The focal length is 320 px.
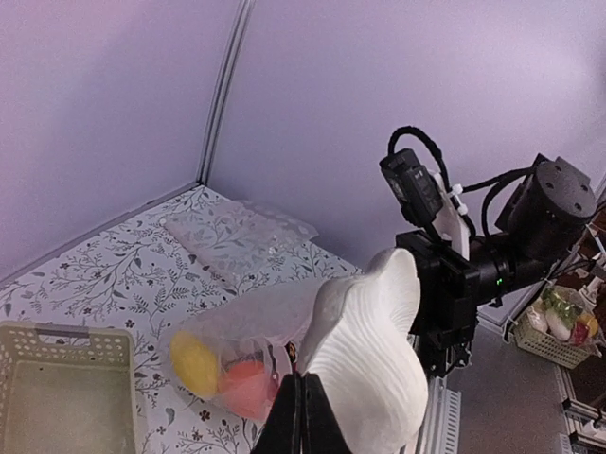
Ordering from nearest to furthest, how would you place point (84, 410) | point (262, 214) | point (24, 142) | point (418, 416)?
point (418, 416) → point (84, 410) → point (24, 142) → point (262, 214)

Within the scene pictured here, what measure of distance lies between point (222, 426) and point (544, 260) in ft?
1.44

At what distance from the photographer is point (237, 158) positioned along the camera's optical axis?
0.93 m

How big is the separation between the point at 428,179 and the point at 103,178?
2.139 feet

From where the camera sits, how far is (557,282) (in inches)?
30.06

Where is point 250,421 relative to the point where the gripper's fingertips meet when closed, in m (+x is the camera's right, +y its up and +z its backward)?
(-0.072, -0.238, -0.313)

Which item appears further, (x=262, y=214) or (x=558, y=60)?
(x=262, y=214)

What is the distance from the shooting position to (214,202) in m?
0.87

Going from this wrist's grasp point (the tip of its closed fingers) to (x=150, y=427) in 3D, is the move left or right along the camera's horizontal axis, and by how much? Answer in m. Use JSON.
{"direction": "left", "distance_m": 0.204}

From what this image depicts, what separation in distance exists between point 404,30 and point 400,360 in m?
0.74

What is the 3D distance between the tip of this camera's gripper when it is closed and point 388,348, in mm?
35

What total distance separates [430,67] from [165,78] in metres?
0.60

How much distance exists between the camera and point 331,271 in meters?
0.78

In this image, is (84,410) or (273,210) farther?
(273,210)

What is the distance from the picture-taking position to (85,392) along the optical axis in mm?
345

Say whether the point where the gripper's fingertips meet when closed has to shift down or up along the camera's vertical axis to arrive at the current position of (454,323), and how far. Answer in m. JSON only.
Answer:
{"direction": "down", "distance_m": 0.020}

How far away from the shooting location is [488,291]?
0.23 meters

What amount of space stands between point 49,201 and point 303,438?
0.65 m

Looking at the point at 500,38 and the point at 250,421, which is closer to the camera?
the point at 250,421

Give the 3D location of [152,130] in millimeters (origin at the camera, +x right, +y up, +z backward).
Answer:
(-347, 220, -689)

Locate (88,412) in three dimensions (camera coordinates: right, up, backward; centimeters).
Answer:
(-28.8, -25.9, -32.2)

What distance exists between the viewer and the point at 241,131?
35.00 inches

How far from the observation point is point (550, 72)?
0.51 metres

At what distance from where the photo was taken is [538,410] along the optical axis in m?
0.54

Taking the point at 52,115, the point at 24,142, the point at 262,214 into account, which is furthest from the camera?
the point at 262,214

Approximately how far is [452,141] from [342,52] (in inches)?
13.15

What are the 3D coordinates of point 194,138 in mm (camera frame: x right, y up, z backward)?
(-298, 239, -862)
